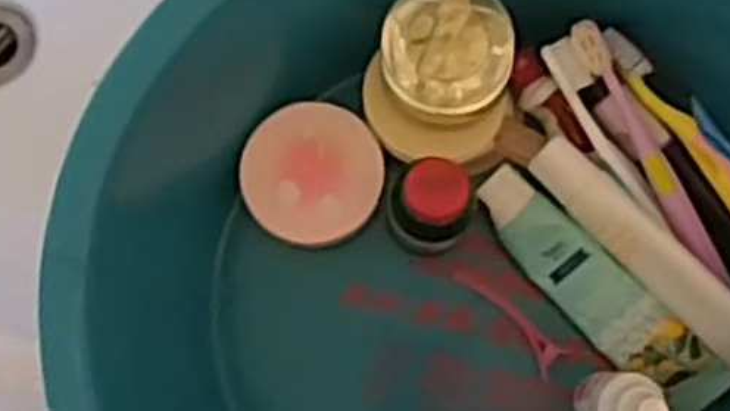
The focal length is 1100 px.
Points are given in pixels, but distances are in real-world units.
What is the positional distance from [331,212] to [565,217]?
122 millimetres

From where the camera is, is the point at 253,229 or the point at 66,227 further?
the point at 253,229

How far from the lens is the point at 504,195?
56.9cm

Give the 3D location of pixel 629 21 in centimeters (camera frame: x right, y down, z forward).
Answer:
(13.6, -9.5, 55.7)

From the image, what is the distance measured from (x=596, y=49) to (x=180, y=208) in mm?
223

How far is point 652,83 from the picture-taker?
1.835ft

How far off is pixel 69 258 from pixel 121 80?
0.078 m

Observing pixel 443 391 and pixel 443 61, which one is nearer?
pixel 443 61

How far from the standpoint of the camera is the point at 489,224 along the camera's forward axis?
0.584 m

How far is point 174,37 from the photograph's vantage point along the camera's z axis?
481 mm

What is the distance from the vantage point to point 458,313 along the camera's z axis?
59.4 cm

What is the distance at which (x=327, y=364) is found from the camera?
600 millimetres

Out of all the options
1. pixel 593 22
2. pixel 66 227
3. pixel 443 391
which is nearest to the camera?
pixel 66 227

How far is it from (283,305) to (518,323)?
126 mm

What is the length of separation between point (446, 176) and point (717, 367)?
7.63 inches

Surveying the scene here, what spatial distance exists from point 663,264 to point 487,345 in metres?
0.104

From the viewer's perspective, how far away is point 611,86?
55.1 centimetres

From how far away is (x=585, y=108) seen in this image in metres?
0.551

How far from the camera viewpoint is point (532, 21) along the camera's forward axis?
0.588 metres

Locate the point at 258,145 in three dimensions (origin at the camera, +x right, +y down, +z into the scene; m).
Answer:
(-0.055, -0.032, 0.578)

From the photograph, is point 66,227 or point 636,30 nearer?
point 66,227

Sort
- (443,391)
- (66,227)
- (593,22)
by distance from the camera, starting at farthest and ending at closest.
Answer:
1. (443,391)
2. (593,22)
3. (66,227)

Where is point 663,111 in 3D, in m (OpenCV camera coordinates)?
(0.152, -0.048, 0.552)
